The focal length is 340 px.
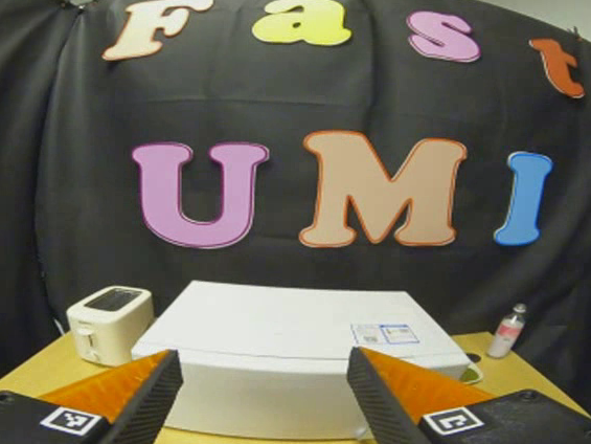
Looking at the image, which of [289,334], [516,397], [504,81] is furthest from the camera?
[504,81]

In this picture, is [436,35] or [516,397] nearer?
[516,397]

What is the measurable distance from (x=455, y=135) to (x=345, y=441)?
0.70 meters

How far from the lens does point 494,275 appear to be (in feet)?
2.35

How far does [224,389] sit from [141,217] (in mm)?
516

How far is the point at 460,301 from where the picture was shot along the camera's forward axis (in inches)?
28.17

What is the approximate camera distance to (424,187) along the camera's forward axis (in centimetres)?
66.8

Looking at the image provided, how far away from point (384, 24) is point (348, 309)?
714 millimetres

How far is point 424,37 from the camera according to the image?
63.3cm

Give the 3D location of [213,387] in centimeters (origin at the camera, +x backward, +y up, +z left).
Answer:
(-35.0, -22.9, 9.5)

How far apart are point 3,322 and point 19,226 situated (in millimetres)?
281

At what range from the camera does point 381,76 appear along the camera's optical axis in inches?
26.53

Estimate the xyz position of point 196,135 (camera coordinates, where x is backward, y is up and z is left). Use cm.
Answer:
(-68.4, 21.6, 21.4)

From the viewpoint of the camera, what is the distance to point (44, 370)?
19.07 inches

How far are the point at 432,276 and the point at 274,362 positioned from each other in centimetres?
48.1

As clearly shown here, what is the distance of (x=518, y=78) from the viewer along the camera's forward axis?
1.977 ft

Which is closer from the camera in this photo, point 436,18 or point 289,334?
point 289,334

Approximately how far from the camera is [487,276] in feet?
2.34

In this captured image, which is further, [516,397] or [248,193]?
[248,193]

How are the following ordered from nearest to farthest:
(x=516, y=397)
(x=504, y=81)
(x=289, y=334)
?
(x=516, y=397) → (x=289, y=334) → (x=504, y=81)

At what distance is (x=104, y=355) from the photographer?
51.5 cm

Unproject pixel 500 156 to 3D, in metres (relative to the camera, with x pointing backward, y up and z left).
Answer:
(-0.657, 0.171, -0.478)

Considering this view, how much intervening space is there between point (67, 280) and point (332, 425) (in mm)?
721
